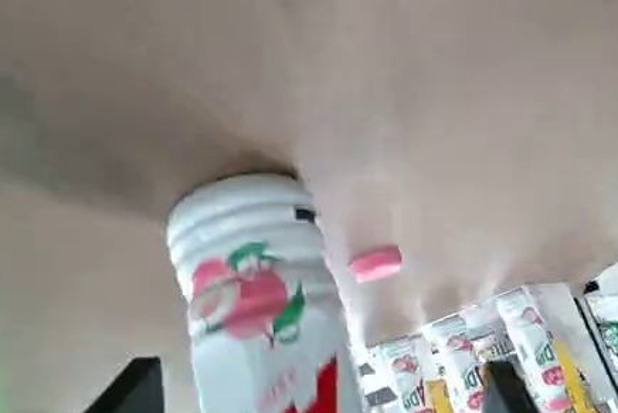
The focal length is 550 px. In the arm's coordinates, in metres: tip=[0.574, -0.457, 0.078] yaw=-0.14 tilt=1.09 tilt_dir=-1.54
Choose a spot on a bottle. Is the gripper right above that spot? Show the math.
Bottle: pixel (270, 368)
Going straight down, the gripper lands at: (253, 118)
Gap right in the picture ≈ -0.021 m, after correcting for the viewing angle (in raw pixels, the point is right of the landing spot)
Gap up in the picture ≈ -0.039 m
Picture right, in the arm's axes = (cos(yaw), sin(yaw)) = (cos(-0.14), sin(-0.14)) = (0.990, -0.140)
Picture up, in the arm's axes = (-sin(yaw), cos(yaw)) = (0.140, 0.990)
Move = gap right × picture right + gap up × picture up = -0.021 × (0.990, -0.140) + (-0.039) × (0.140, 0.990) = (-0.026, -0.036) m
Target = tip + move = (0.574, -0.457) + (-0.026, -0.036) = (0.548, -0.493) m
Distance to move = √((-0.026)² + (-0.036)²) = 0.044 m
Lined up (within 0.02 m)? 0.044 ≥ 0.02, so no
